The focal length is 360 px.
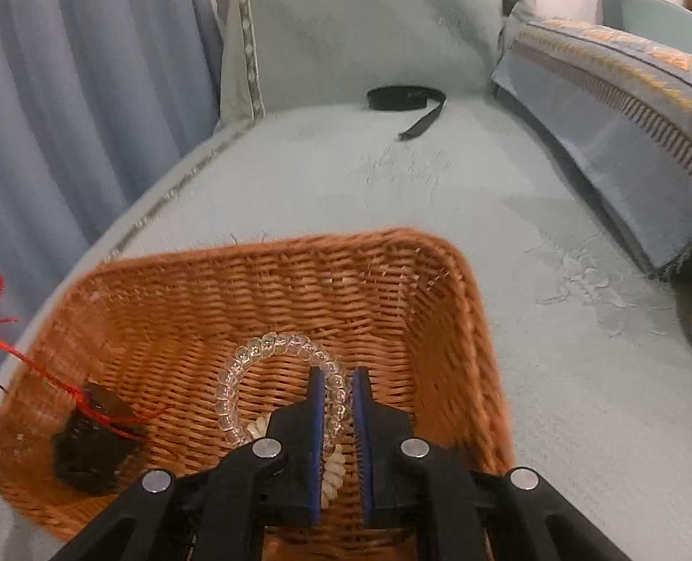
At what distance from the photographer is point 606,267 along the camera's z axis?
0.876ft

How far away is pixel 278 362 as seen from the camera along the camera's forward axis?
0.680ft

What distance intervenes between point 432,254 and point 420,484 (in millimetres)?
139

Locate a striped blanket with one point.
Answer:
[629, 87]

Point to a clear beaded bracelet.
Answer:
(249,358)

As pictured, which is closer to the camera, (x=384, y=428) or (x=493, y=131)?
(x=384, y=428)

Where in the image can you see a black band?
[407,99]

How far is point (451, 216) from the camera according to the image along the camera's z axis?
0.341 metres

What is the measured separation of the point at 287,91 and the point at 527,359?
0.900m

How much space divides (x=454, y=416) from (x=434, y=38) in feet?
2.998

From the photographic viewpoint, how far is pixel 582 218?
1.089 ft

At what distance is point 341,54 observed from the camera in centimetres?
78.8

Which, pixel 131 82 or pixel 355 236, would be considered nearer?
pixel 355 236

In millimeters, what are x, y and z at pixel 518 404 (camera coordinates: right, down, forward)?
(102, 71, 182)

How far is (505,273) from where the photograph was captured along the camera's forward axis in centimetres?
26.9

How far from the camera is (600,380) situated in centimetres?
18.2

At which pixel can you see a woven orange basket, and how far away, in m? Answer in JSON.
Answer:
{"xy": [427, 289], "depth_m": 0.193}

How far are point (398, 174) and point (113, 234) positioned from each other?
0.447m

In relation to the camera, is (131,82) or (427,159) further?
(131,82)

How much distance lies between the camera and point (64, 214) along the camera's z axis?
465 mm

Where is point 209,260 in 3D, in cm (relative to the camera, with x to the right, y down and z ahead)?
(-8.9, -1.3, 22.0)
